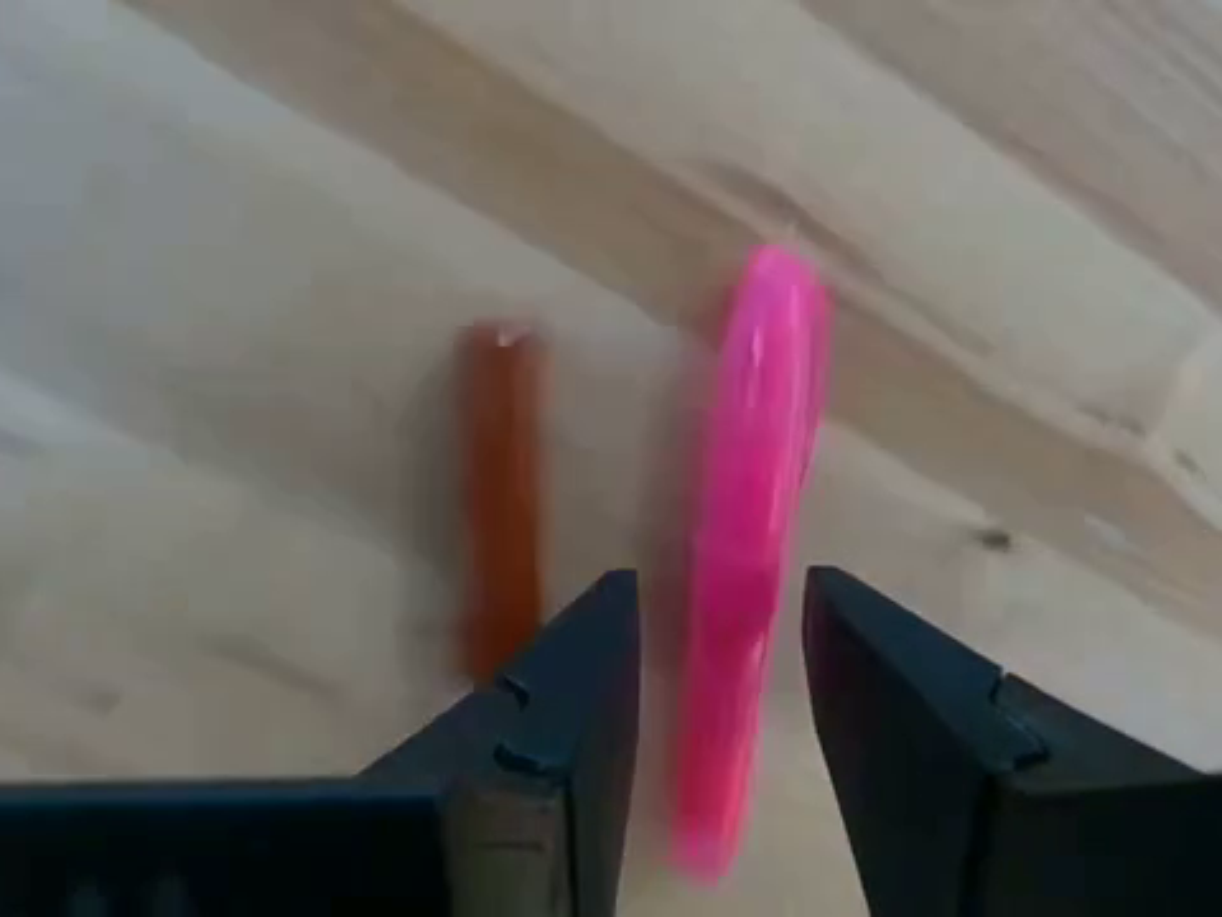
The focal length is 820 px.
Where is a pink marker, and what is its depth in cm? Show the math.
Position in the image: (775, 345)
Endpoints: (694, 555), (779, 569)
Span in the image = √((779 - 694)² + (569 - 555)²) = 86 px
True span ≈ 1.2 cm
Depth = focal length × true span / span in the image = 820 × 1.2 / 86 = 11.4 cm
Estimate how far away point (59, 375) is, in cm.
9.8
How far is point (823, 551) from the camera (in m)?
0.123
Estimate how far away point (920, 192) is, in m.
0.116
